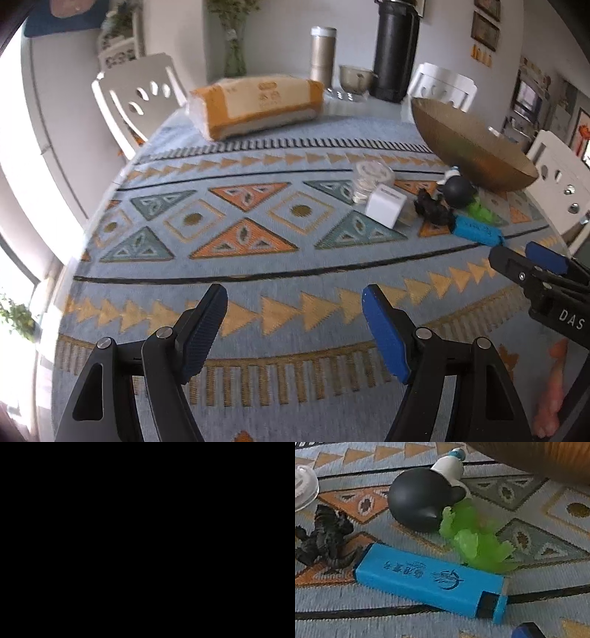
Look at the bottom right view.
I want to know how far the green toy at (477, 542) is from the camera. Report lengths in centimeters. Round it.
16 centimeters
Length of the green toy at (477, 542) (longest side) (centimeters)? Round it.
5 centimeters
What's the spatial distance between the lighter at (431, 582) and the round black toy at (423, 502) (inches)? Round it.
2 inches
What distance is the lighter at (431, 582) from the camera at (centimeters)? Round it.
16 centimeters
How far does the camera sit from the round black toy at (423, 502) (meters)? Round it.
0.18 meters
